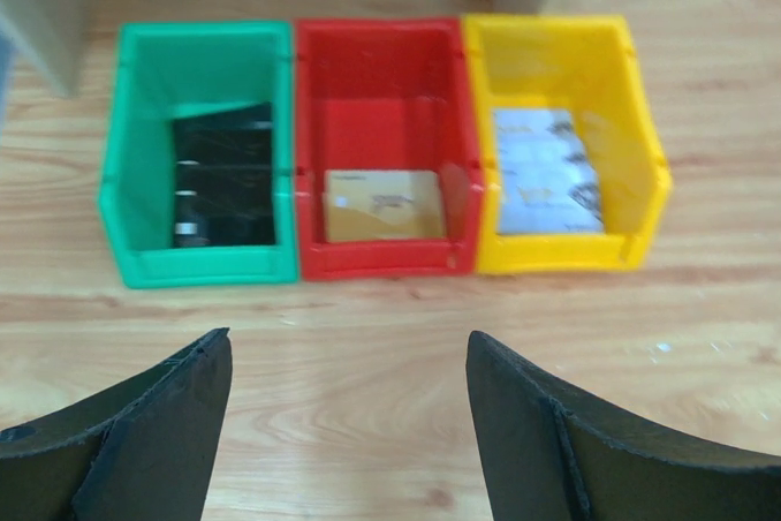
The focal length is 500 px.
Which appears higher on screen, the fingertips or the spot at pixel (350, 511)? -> The fingertips are higher in the camera image.
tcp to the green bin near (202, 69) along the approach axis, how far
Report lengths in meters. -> Something like 0.28 meters.
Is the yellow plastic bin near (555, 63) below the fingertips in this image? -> No.
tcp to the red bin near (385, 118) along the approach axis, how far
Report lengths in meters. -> That'd be 0.29 meters.
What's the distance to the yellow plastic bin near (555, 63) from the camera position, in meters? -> That's 0.38 meters.
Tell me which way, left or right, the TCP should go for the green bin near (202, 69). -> Confirmed: left.
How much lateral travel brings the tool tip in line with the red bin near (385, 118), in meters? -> 0.03 meters right or so.
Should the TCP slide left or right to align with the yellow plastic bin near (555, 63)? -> right
